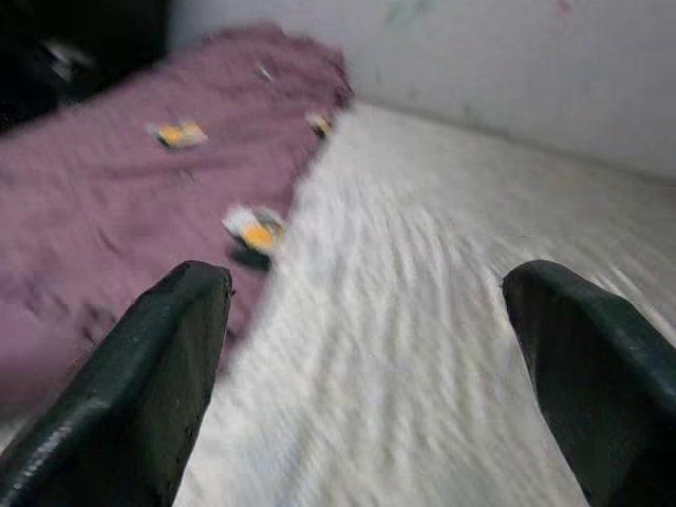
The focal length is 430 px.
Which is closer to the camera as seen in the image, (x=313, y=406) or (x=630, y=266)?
(x=313, y=406)

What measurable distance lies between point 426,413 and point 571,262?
0.47 m

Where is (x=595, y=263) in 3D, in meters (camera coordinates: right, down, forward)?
(0.434, 0.028, 0.727)

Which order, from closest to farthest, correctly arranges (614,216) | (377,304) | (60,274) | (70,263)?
(60,274) → (70,263) → (377,304) → (614,216)

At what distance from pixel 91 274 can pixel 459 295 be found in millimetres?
414

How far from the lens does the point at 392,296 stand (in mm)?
518

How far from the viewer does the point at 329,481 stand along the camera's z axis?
31.0 centimetres

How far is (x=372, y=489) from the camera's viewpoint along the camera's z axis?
312 millimetres

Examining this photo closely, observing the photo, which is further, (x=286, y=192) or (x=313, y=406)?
(x=286, y=192)

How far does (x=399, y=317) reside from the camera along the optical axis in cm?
48.8

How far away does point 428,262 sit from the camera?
0.60 meters

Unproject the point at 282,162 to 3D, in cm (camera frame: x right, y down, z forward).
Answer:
(-9.6, -14.3, 72.0)

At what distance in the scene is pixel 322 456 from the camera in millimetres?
325

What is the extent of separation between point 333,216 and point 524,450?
402mm

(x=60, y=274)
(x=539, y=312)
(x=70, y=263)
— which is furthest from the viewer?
(x=70, y=263)

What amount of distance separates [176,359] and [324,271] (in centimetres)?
46.1

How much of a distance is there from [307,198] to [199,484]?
0.47m

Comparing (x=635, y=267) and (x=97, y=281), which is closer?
(x=97, y=281)

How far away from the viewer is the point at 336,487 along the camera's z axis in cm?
30.7

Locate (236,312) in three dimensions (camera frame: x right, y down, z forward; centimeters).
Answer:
(-9.8, 6.1, 40.6)

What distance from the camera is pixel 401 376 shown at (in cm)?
41.2

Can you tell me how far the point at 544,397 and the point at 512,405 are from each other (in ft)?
1.21

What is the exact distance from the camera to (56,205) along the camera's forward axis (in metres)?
0.49
